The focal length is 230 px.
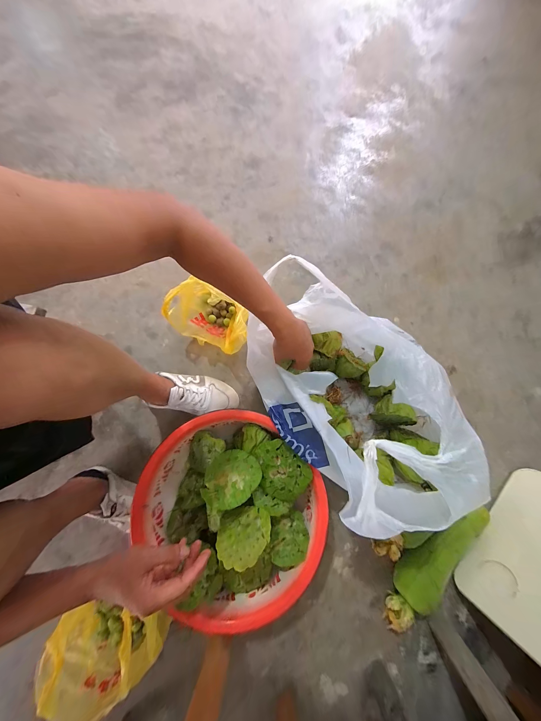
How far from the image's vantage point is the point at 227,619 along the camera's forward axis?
0.382m

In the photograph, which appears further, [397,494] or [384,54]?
[384,54]

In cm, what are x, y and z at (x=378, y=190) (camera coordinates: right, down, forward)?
(34.5, -54.2, 73.8)

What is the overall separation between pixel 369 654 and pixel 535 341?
83.4cm

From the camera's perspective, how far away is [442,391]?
1.239 feet

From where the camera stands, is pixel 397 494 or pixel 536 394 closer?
pixel 397 494

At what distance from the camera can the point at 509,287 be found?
68.0cm

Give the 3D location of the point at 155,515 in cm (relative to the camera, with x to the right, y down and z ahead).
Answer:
(-22.5, 30.3, 45.2)

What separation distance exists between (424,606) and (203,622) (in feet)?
1.247

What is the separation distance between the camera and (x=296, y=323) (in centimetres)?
35.6

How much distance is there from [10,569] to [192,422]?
0.265 metres

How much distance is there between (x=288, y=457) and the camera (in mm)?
432

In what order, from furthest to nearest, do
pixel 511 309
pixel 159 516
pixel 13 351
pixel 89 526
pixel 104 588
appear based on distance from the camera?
pixel 511 309
pixel 89 526
pixel 159 516
pixel 104 588
pixel 13 351

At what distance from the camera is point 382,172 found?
76.1 centimetres

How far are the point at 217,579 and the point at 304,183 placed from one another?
1053 millimetres

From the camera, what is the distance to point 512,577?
408 millimetres

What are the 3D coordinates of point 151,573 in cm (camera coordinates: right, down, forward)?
(-15.3, 27.4, 29.8)

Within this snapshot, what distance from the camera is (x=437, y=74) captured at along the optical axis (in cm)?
88.2

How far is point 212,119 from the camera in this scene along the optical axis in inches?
33.41

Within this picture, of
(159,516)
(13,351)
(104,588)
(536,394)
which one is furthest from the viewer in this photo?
(536,394)

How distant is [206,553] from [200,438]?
0.632ft

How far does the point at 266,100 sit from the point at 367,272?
796 millimetres

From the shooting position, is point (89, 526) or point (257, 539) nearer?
point (257, 539)
